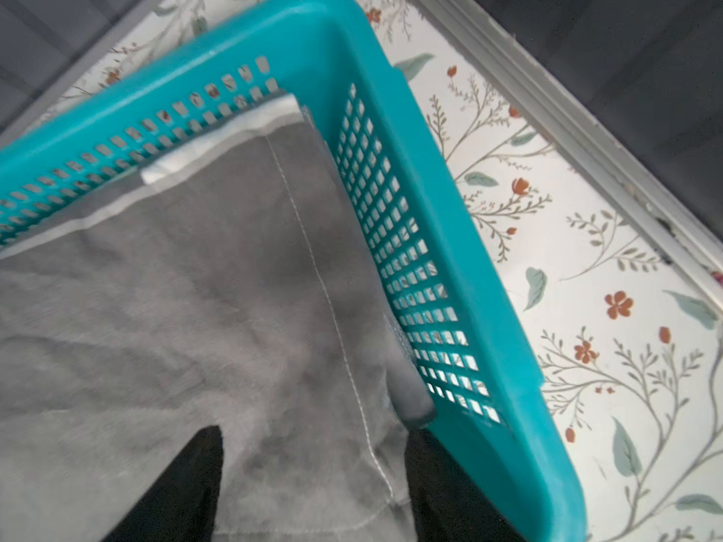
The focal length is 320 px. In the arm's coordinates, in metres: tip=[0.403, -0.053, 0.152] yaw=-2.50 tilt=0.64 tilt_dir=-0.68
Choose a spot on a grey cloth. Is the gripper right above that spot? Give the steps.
Grey cloth: pixel (195, 313)
Spot straight below the gripper: (346, 398)
Error right in the picture ≈ -0.075 m
Error up in the picture ≈ 0.036 m
Picture right, in the arm's axes = (cos(yaw), sin(yaw)) = (cos(-2.50), sin(-2.50)) = (-0.801, -0.598)
Picture up, in the arm's axes = (-sin(yaw), cos(yaw)) = (0.598, -0.801)
Move = error right × picture right + error up × picture up = -0.075 × (-0.801, -0.598) + 0.036 × (0.598, -0.801) = (0.082, 0.016) m
Target = tip + move = (0.403, -0.053) + (0.082, 0.016) = (0.485, -0.037) m
Length of the move = √(0.082² + 0.016²) = 0.084 m
Lined up (within 0.02 m)? 0.084 ≥ 0.02, so no
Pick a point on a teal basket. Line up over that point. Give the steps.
Teal basket: pixel (300, 46)
Spot straight below the gripper: (346, 398)
Error right in the picture ≈ -0.021 m
Error up in the picture ≈ 0.166 m
Picture right, in the arm's axes = (cos(yaw), sin(yaw)) = (cos(-2.50), sin(-2.50)) = (-0.801, -0.598)
Picture up, in the arm's axes = (-sin(yaw), cos(yaw)) = (0.598, -0.801)
Move = error right × picture right + error up × picture up = -0.021 × (-0.801, -0.598) + 0.166 × (0.598, -0.801) = (0.116, -0.120) m
Target = tip + move = (0.403, -0.053) + (0.116, -0.120) = (0.519, -0.173) m
Length of the move = √(0.116² + (-0.120)²) = 0.167 m
Lined up already (within 0.02 m)? 0.167 ≥ 0.02, so no
